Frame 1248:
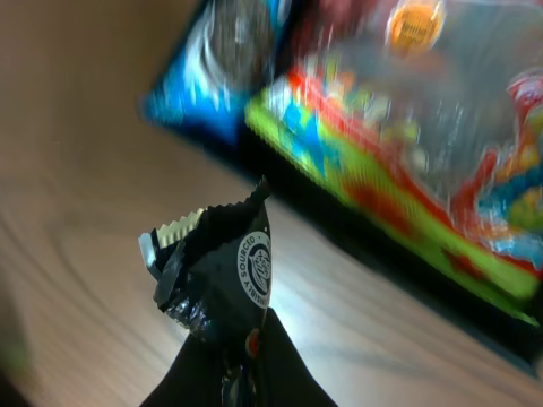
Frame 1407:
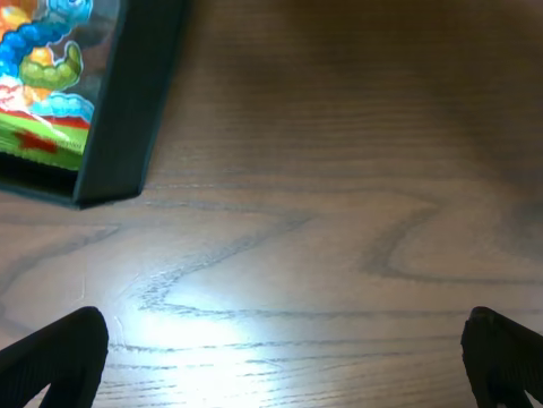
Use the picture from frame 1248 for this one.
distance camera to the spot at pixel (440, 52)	5.8 in
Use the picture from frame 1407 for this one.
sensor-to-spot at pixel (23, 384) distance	2.7 in
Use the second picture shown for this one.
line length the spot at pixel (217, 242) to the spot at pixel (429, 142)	5.8 in
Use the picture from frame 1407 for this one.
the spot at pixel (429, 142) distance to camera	9.1 in
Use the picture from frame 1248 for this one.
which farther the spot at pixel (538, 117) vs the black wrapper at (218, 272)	The spot at pixel (538, 117)
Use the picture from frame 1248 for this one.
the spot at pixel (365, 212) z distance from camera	6.5 in
